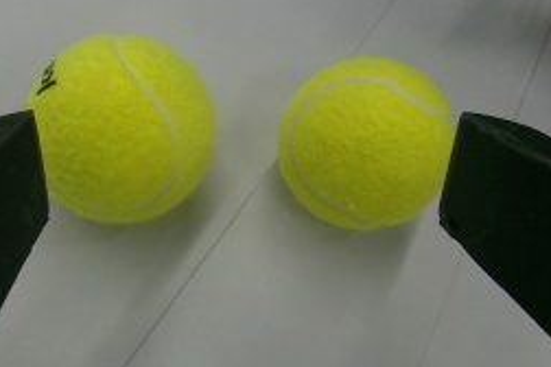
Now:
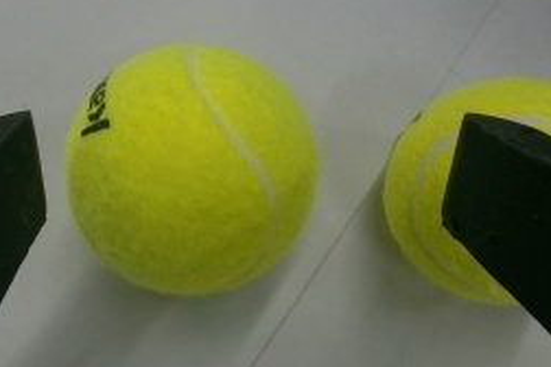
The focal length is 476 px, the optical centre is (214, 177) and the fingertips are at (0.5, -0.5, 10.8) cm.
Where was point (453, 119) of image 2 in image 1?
[317, 87]
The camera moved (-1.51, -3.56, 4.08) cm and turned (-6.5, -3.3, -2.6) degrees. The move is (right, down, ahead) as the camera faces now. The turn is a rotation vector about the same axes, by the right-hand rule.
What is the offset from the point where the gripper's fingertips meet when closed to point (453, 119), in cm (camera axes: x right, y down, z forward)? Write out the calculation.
In image 1: (317, 87)
Lens distortion: small
Without the rotation = (317, 87) rotated by (6.5, 3.3, 2.6) degrees = (355, 33)
Disparity in x = 355 - 453 = -98 px
Pixels from centre = 355 - 214 = 141 px
Depth = (focal length * move right - pixels from centre * move ahead) / disparity = (476 * (-1.51) - 141 * 4.08) / (-98) = (-718.76 - 575.28) / (-98) = -1294.04 / (-98) = 13.2 cm
Right of the camera = (x - centre x) * depth / focal length = (453 - 214) * 13.2 / 476 = 6.6 cm
Down from the camera = (y - centre y) * depth / focal length = (119 - 177) * 13.2 / 476 = -1.6 cm
From the fingertips = (right, down, depth) - fingertips = (6.6, -1.6, 13.2) - (0.5, -0.5, 10.8) = (6.1, -1.1, 2.4) cm
If I closed now, would that point be between the fingertips? no
